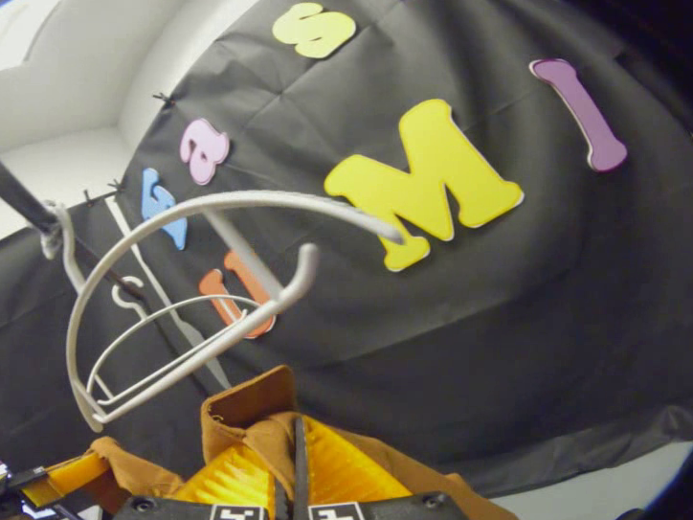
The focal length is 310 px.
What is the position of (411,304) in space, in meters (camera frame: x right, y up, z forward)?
(0.143, -0.104, 0.650)

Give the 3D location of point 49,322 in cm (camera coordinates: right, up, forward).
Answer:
(-112.5, -22.8, 73.4)

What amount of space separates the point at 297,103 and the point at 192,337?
95.4 cm

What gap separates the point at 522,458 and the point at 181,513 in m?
1.16

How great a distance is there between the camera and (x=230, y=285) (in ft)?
2.91

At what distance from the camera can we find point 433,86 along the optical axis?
1.671 feet

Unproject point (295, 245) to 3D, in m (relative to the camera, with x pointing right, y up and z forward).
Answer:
(-0.121, 0.040, 0.724)

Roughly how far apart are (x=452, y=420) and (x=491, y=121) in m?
0.81

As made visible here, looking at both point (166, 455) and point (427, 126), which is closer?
point (427, 126)

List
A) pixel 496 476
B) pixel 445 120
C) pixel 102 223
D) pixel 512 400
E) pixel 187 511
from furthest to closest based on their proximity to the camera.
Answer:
pixel 102 223
pixel 496 476
pixel 512 400
pixel 445 120
pixel 187 511

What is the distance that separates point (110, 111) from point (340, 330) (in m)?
2.42

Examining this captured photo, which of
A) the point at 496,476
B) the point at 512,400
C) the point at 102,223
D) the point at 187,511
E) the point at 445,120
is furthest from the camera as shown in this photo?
the point at 102,223

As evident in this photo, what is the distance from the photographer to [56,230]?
154 mm

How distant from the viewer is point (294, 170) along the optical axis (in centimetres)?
69.5

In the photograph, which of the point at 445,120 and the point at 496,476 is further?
the point at 496,476

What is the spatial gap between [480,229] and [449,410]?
52.2 centimetres

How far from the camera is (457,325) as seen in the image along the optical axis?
62.6 centimetres

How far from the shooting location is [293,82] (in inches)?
25.54

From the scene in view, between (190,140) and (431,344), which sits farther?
(190,140)

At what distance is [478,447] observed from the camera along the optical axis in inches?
29.14

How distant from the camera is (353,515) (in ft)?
0.18

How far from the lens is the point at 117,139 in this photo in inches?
66.66

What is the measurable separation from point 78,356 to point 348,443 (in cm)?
129.0
